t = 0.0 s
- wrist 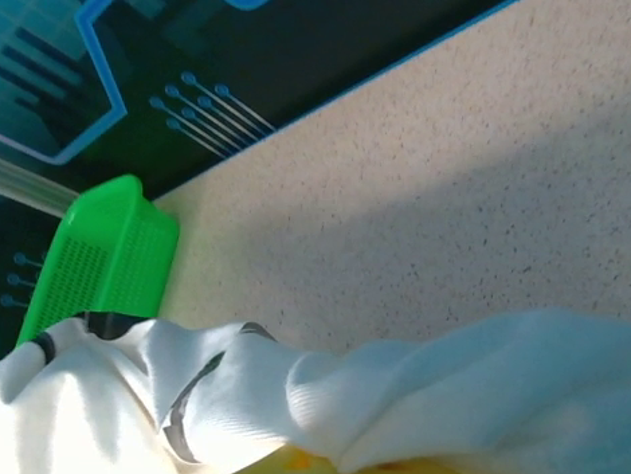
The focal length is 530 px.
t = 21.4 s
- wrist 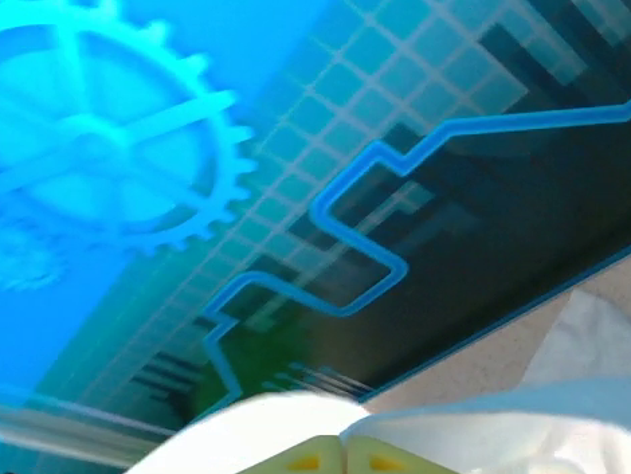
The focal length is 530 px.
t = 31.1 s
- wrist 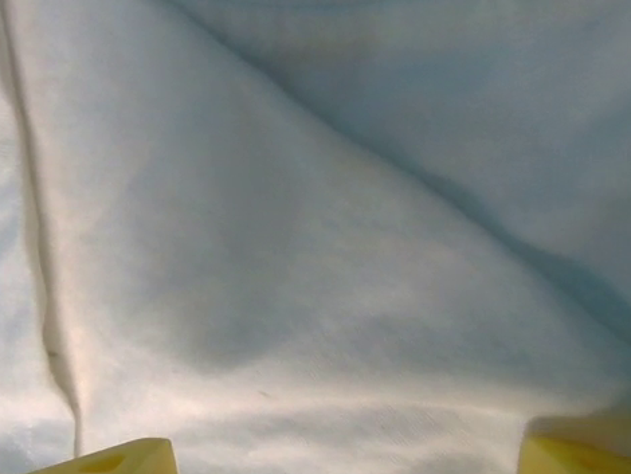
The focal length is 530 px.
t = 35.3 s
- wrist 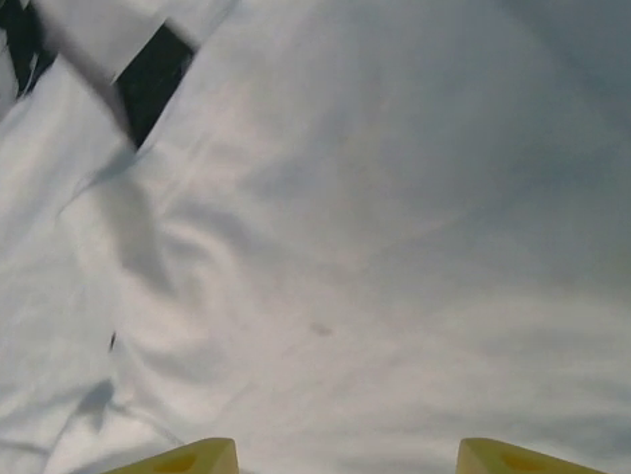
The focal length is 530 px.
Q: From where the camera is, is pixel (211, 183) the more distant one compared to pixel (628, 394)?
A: Yes
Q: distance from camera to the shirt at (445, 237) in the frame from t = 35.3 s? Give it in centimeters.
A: 13.9 centimeters
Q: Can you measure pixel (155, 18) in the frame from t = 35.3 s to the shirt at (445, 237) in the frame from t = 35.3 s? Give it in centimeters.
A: 12.7 centimeters
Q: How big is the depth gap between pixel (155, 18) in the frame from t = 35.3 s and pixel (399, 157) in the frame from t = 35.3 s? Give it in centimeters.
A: 4.4 centimeters
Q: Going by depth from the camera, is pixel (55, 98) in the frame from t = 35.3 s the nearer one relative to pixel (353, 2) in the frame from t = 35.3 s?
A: No
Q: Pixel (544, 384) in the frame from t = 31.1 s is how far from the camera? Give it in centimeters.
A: 8.4 centimeters
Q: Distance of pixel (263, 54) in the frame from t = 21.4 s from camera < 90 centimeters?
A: Yes
